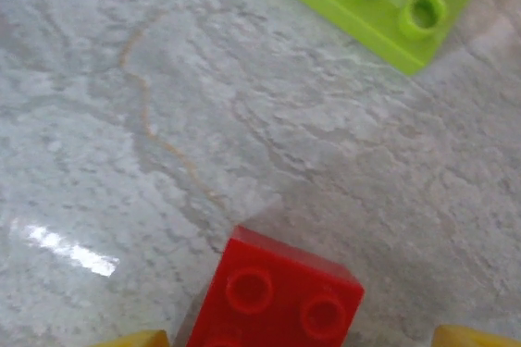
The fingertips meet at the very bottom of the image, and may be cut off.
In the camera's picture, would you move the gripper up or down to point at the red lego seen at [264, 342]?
up
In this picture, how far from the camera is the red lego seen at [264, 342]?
0.076 meters
